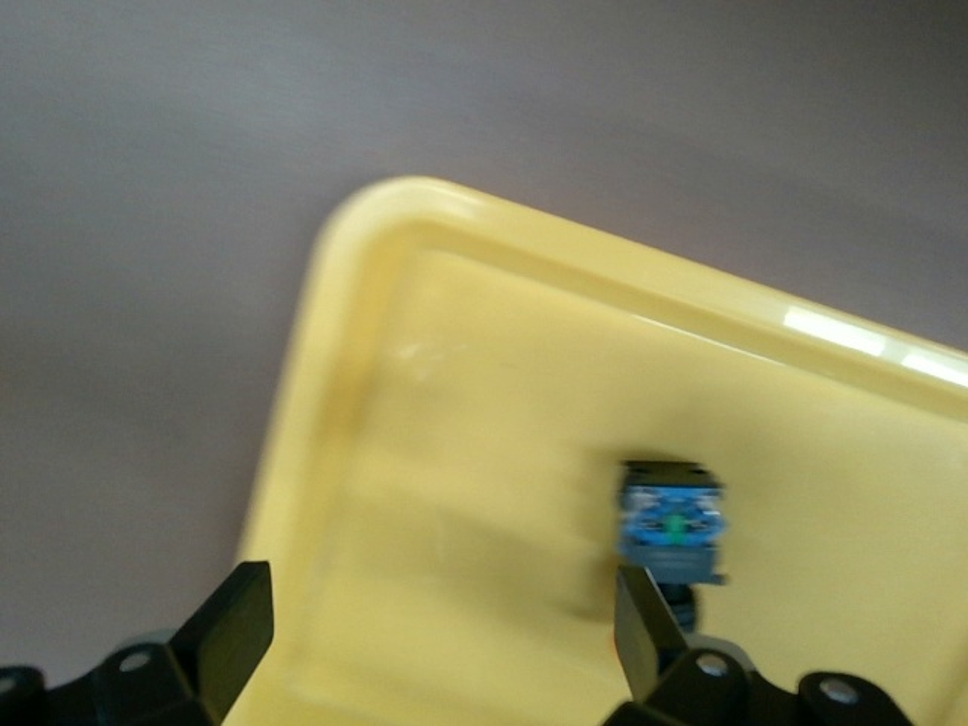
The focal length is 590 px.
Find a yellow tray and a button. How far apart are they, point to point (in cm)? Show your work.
Yellow tray: pixel (456, 380), depth ≈ 24.0 cm
Button: pixel (669, 522), depth ≈ 21.9 cm
Difference across the image ≈ 9.7 cm
Depth difference = 24.0 - 21.9 = 2.1 cm
Distance = sqrt(difference across the image^2 + depth difference^2) = sqrt(9.7^2 + 2.1^2) = 9.9 cm
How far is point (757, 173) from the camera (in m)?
0.219
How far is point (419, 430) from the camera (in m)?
0.245
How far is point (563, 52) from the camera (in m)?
0.214
